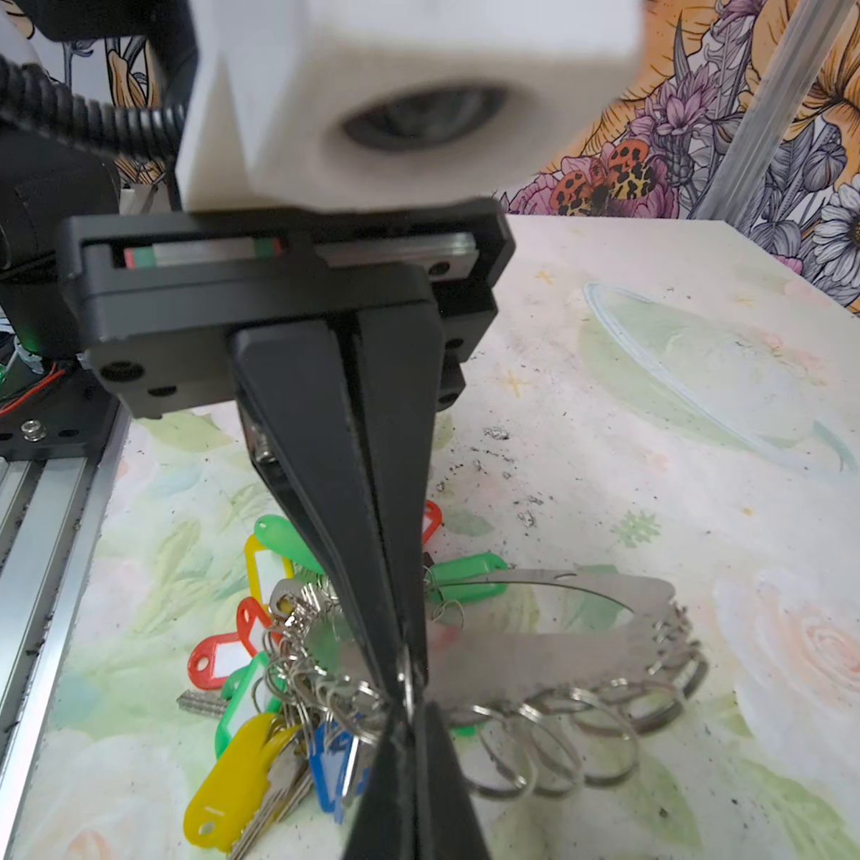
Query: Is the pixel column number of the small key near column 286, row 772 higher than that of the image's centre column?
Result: no
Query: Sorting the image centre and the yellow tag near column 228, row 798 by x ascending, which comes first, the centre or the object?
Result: the object
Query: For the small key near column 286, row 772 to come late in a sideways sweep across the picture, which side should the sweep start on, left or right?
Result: right
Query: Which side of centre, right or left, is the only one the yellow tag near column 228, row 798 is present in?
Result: left
